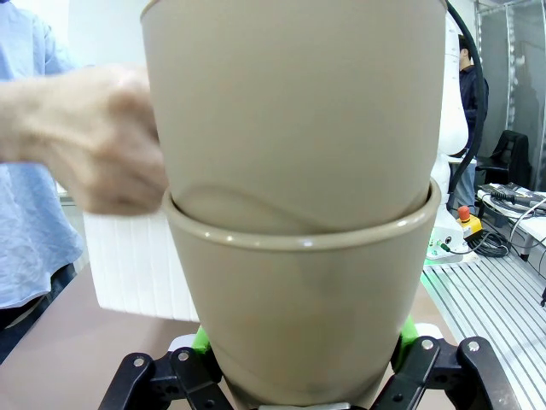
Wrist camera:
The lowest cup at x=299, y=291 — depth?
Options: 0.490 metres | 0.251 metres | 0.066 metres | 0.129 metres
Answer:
0.066 metres
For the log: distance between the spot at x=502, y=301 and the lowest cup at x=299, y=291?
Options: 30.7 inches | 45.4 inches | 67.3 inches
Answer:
30.7 inches
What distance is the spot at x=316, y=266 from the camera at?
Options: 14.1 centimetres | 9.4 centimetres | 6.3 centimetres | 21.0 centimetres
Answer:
6.3 centimetres
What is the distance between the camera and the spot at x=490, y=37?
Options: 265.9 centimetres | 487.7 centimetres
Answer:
265.9 centimetres
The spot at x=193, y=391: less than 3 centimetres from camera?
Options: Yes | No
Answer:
No
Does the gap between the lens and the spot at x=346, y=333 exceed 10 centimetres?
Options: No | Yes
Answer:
No
